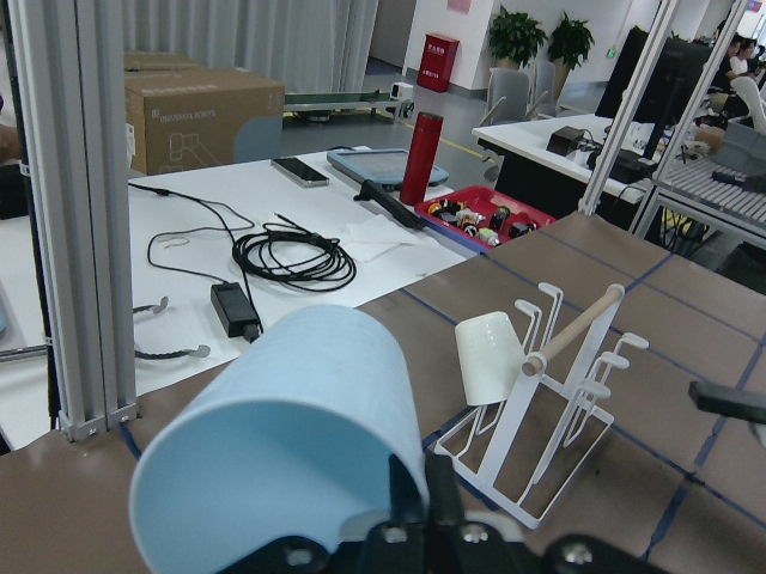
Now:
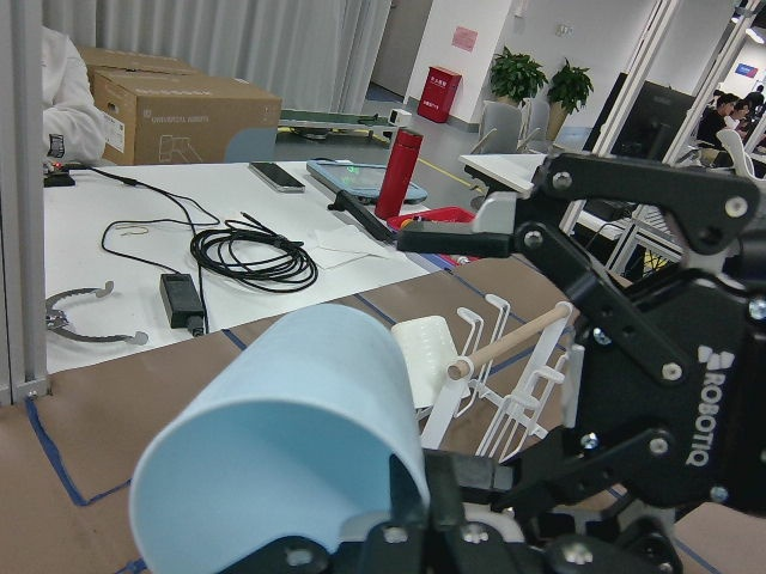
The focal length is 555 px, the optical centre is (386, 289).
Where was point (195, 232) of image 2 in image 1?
[234, 238]
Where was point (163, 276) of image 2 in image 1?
[214, 287]
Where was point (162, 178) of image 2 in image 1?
[192, 185]
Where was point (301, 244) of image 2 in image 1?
[336, 241]
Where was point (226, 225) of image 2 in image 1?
[263, 228]
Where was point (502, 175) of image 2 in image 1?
[518, 146]
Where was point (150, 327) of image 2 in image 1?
[208, 338]
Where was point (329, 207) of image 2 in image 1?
[355, 198]
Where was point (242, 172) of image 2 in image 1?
[267, 171]
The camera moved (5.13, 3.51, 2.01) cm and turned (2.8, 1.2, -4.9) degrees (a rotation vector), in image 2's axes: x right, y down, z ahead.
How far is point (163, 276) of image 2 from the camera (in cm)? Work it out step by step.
Same point in image 1: (214, 287)
Lens distortion: small
Without the rotation = (214, 287) rotated by (-2.8, -1.2, 4.9) degrees = (201, 299)
Disparity in x = 201 - 163 = 38 px
Pixels from centre = 201 - 386 = -185 px
Depth = (focal length * move right - pixels from centre * move ahead) / disparity = (555 * 5.13 - (-185) * 2.01) / 38 = (2847.15 - (-371.85)) / 38 = 3219 / 38 = 84.7 cm
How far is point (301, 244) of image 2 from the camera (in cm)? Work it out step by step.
Same point in image 1: (336, 241)
Lens distortion: small
Without the rotation = (336, 241) rotated by (-2.8, -1.2, 4.9) degrees = (328, 264)
Disparity in x = 328 - 301 = 27 px
Pixels from centre = 328 - 386 = -58 px
Depth = (focal length * move right - pixels from centre * move ahead) / disparity = (555 * 5.13 - (-58) * 2.01) / 27 = (2847.15 - (-116.58)) / 27 = 2963.73 / 27 = 109.8 cm
